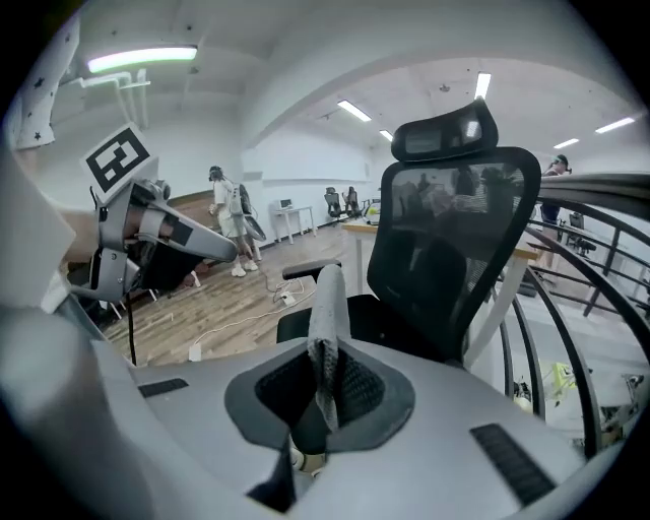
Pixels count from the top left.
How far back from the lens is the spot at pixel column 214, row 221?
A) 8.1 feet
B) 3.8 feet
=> A
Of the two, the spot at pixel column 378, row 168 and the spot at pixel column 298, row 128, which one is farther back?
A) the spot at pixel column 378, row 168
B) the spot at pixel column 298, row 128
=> A
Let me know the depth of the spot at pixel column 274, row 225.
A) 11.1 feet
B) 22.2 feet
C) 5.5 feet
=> A
